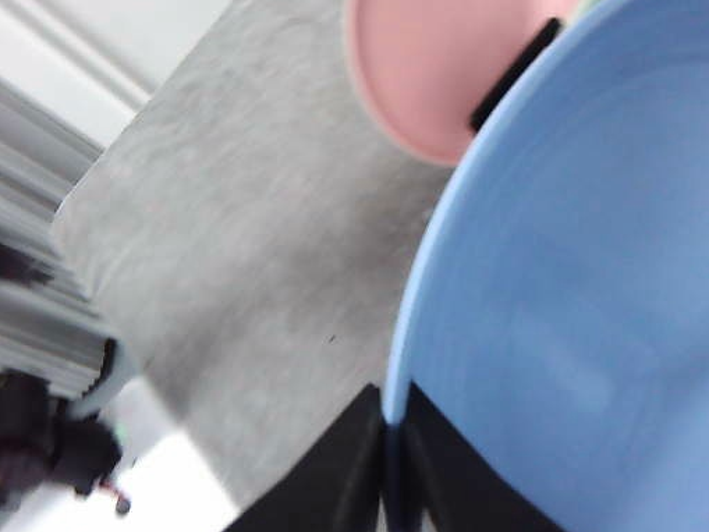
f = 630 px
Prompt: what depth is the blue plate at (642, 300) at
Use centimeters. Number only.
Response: 16.0

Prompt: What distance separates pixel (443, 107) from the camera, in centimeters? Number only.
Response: 49.2

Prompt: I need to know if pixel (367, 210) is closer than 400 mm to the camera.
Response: no

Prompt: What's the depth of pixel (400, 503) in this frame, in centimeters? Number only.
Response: 10.7

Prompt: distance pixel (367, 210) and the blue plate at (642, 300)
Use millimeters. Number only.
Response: 425

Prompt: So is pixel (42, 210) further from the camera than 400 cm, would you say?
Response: no

